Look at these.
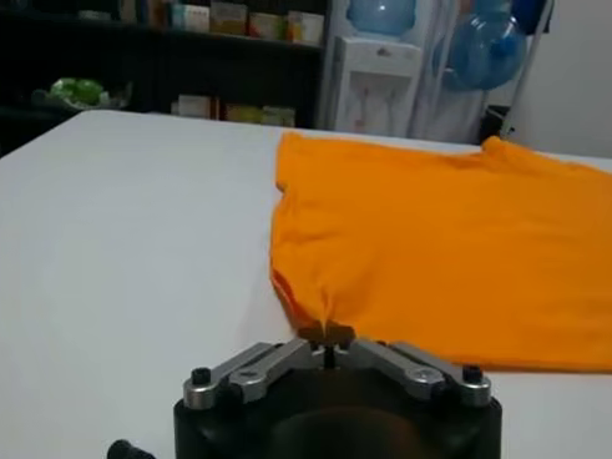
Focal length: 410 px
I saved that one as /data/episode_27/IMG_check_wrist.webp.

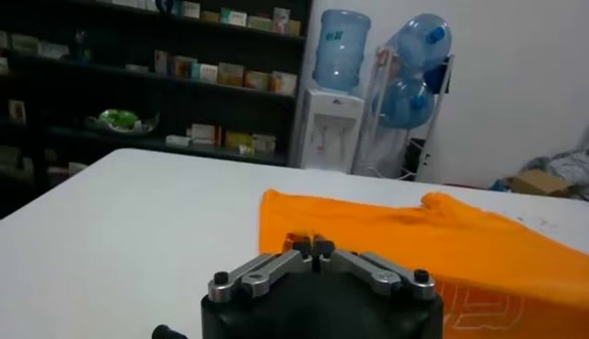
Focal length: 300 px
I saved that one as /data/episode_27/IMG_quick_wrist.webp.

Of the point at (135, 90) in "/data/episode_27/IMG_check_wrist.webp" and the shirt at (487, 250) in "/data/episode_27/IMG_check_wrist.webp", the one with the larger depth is the point at (135, 90) in "/data/episode_27/IMG_check_wrist.webp".
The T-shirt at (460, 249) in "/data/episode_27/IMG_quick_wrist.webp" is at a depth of 18.4 in.
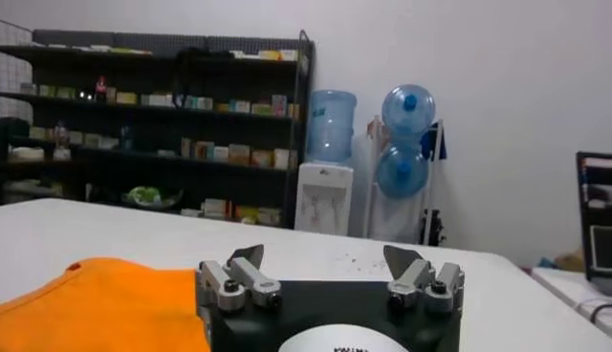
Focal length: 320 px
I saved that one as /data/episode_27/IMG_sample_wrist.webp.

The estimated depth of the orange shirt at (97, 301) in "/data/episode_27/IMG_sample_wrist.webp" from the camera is 15.2 in.
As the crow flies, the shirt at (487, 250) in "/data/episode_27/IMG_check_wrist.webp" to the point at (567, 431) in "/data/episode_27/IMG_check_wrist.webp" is 7.4 in.
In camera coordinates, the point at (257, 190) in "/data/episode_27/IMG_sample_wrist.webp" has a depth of 84.5 in.
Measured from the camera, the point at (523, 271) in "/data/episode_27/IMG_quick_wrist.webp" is 16.6 in away.
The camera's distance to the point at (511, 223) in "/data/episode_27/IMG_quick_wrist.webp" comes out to 22.5 in.
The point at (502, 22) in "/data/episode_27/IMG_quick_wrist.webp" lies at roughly 72.1 in from the camera.
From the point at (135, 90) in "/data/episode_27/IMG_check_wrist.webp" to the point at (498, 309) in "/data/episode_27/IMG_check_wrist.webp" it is 76.1 in.
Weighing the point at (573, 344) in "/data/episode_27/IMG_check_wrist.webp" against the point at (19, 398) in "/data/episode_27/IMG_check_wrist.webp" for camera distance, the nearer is the point at (19, 398) in "/data/episode_27/IMG_check_wrist.webp".
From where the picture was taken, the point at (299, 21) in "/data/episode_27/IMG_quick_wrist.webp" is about 68.1 in away.
